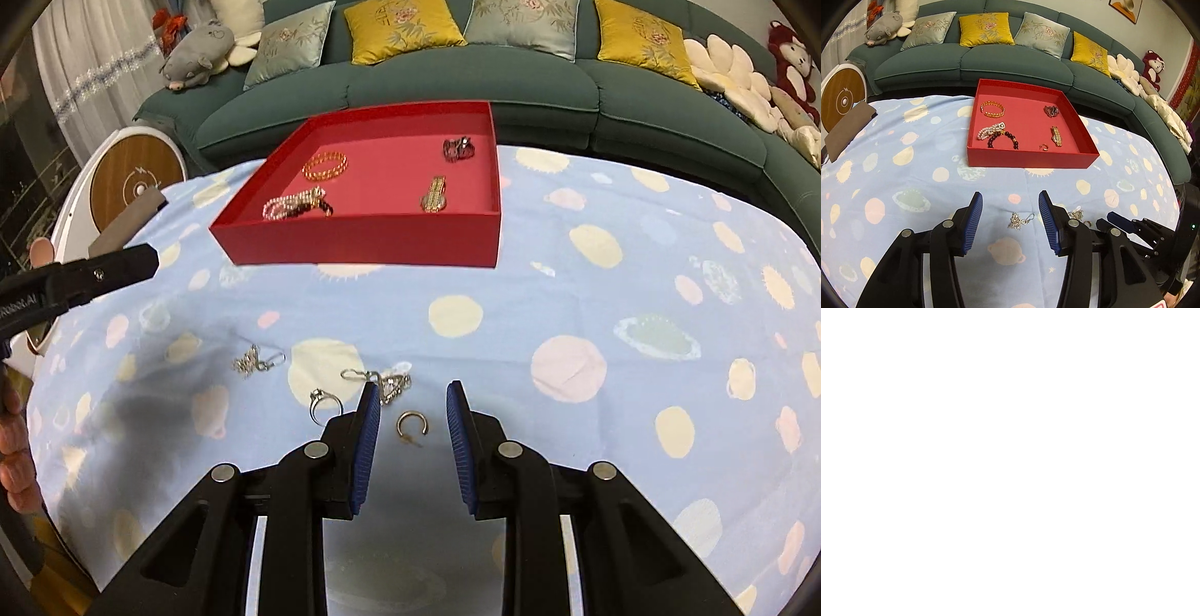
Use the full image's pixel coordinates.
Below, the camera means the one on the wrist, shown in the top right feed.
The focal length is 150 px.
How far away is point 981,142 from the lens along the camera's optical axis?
0.270 m

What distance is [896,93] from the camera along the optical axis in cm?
83.8

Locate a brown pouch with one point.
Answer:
(847, 130)

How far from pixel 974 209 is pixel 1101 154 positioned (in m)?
0.342

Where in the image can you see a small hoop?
(1043, 147)

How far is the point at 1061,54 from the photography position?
0.942m

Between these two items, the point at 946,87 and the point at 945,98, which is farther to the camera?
the point at 946,87

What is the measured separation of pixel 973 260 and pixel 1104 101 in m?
1.150

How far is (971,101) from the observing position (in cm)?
34.9

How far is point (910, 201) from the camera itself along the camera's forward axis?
0.181 metres

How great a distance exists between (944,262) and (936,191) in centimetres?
17.7

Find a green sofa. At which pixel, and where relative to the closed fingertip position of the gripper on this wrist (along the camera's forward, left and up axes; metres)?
(1010, 66), offset (0.581, 0.003, 0.557)

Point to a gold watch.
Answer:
(1056, 136)

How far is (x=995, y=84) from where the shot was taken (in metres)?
0.354

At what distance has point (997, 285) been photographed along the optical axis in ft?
0.454

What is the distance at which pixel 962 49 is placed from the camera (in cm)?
73.5

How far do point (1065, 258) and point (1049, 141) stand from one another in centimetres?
23.3

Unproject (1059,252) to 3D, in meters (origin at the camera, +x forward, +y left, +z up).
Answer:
(0.064, -0.026, -0.050)

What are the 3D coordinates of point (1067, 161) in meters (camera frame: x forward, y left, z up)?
(0.250, -0.102, -0.004)

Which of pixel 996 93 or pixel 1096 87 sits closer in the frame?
pixel 996 93

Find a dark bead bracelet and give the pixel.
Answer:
(1003,141)

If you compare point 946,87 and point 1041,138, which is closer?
point 1041,138

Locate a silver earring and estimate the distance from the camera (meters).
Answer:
(1019,220), 0.200 meters
